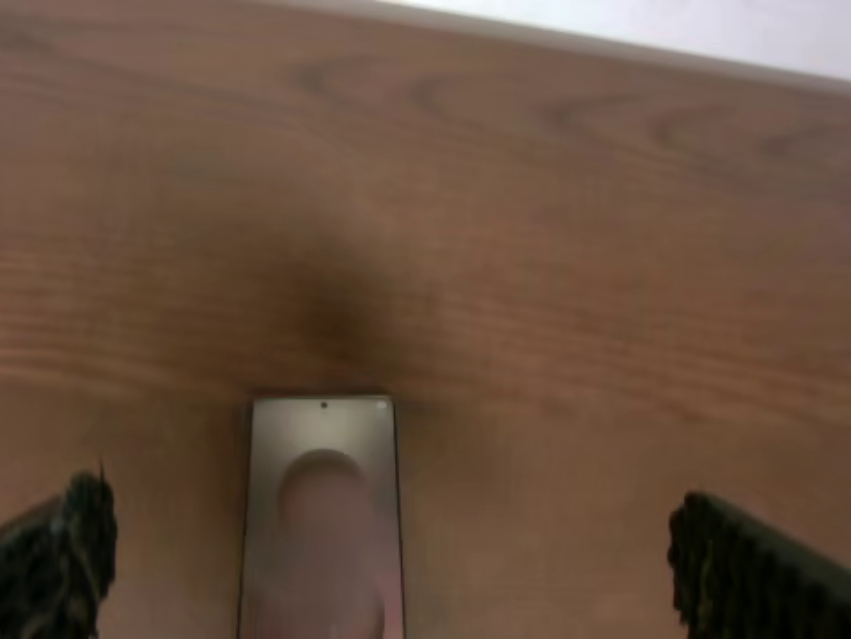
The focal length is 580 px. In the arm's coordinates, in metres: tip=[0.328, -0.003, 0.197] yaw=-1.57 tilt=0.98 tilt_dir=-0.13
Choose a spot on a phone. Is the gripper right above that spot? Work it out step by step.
Phone: pixel (325, 515)
Where the gripper would land: (319, 600)
Error right in the picture ≈ 0.000 m
Error up in the picture ≈ 0.039 m
Picture right, in the arm's axes = (cos(yaw), sin(yaw)) = (cos(-1.57), sin(-1.57)) = (0.001, -1.000)
Picture up, in the arm's axes = (-sin(yaw), cos(yaw)) = (1.000, 0.001)
Move = error right × picture right + error up × picture up = 0.000 × (0.001, -1.000) + 0.039 × (1.000, 0.001) = (0.039, 0.000) m
Goal = tip + move = (0.328, -0.003) + (0.039, 0.000) = (0.367, -0.003) m
Distance to move = √(0.039² + 0.000²) = 0.039 m
Lined up (within 0.02 m)? 0.039 ≥ 0.02, so no
